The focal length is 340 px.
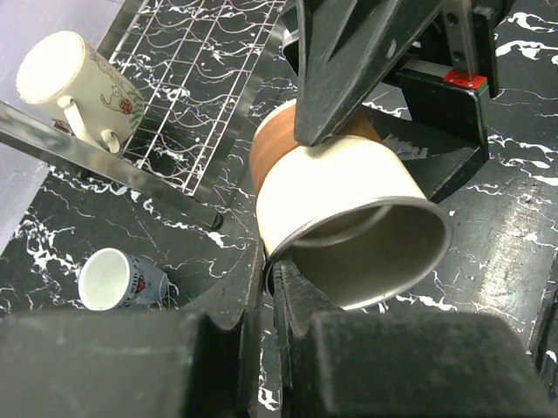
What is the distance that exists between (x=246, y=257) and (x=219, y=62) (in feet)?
1.576

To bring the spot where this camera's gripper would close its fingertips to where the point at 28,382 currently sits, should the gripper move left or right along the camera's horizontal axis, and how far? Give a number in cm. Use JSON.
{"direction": "left", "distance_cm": 2.0}

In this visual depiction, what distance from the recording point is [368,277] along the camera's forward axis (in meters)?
0.171

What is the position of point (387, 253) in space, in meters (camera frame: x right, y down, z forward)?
(0.057, 0.021, 0.170)

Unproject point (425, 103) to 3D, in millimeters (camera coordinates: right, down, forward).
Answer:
(88, -62, 196)

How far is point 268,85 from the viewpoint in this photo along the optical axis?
488 mm

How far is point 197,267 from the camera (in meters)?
0.437

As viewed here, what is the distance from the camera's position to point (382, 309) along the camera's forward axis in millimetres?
356

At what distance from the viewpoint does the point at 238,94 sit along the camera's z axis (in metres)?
0.501

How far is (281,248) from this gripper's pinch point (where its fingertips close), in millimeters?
25

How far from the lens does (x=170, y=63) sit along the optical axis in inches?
22.23

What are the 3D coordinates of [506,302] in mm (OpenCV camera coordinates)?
(224, 88, 324)

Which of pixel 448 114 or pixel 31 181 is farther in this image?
pixel 31 181

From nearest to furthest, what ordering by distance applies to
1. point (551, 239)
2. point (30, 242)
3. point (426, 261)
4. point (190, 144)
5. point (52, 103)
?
point (426, 261) < point (551, 239) < point (52, 103) < point (190, 144) < point (30, 242)

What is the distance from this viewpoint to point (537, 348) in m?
0.308

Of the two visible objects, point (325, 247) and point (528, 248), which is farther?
point (528, 248)

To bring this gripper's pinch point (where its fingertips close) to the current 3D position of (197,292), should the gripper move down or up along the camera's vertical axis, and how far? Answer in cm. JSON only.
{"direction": "down", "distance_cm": 8.2}

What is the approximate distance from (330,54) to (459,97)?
0.265ft

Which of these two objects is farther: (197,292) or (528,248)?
(197,292)

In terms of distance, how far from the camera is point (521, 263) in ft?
1.080

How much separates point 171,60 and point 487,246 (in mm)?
531

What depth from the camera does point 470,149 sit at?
188mm

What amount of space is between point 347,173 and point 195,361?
10.2cm

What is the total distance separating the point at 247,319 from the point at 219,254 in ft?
1.205

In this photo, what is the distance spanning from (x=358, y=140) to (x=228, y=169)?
0.343 meters

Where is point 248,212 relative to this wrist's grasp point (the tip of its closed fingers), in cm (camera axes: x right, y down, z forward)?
(-2.9, -1.8, 28.9)

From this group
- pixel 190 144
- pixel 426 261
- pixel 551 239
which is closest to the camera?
pixel 426 261
